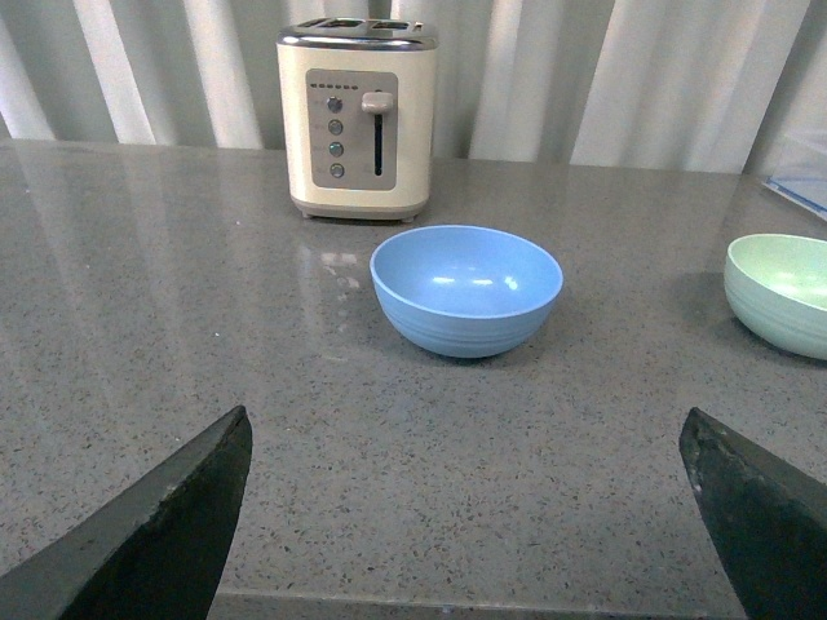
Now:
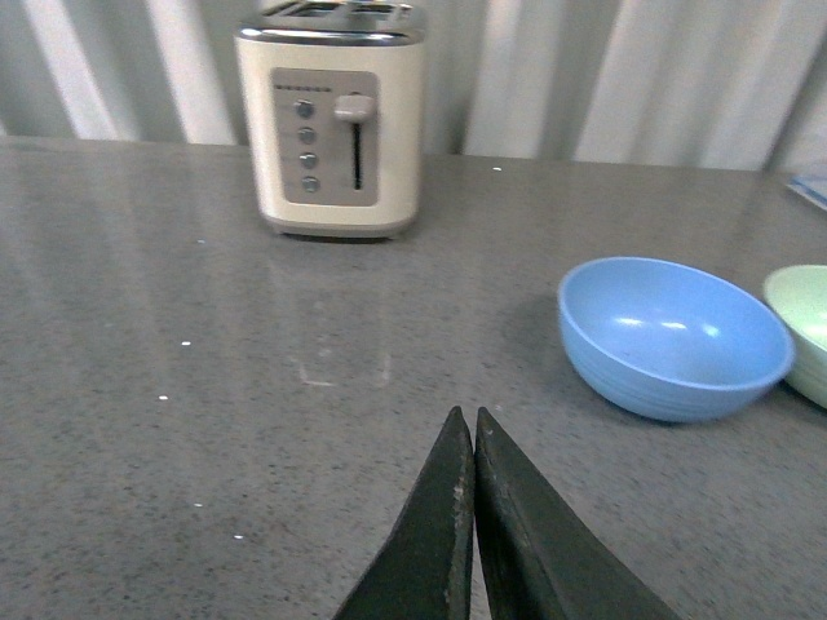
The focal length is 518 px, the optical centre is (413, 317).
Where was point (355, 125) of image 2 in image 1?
[378, 118]
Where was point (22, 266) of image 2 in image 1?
[84, 240]
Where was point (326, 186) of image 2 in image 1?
[350, 172]
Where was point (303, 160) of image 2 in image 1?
[331, 149]
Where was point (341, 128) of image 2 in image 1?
[366, 121]
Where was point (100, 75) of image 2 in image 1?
[142, 86]
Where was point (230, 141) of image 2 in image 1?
[258, 145]
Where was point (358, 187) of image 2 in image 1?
[379, 173]
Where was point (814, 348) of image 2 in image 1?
[766, 290]
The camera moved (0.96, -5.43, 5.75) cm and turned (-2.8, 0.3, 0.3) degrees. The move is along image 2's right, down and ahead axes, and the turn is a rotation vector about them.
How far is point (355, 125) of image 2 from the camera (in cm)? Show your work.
In image 1: (378, 118)
Lens distortion: small
Corrected for the turn = (378, 118) rotated by (2.8, -0.3, -0.3) degrees = (373, 88)
Parallax in y = 88 - 125 = -37 px
Pixels from centre = 88 - 317 = -229 px
Depth = (focal length * move down - pixels from centre * move ahead) / parallax = (518 * (-5.43) - (-229) * 5.75) / (-37) = (-2812.74 - (-1316.75)) / (-37) = -1495.99 / (-37) = 40.4 cm
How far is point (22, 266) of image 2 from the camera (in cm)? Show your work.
In image 1: (84, 240)
Lens distortion: small
Corrected for the turn = (84, 240) rotated by (2.8, -0.3, -0.3) degrees = (77, 215)
Parallax in x = 77 - 22 = 55 px
Pixels from centre = 77 - 413 = -336 px
Depth = (focal length * move right - pixels from centre * move ahead) / parallax = (518 * 0.96 - (-336) * 5.75) / 55 = (497.28 - (-1932)) / 55 = 2429.28 / 55 = 44.2 cm
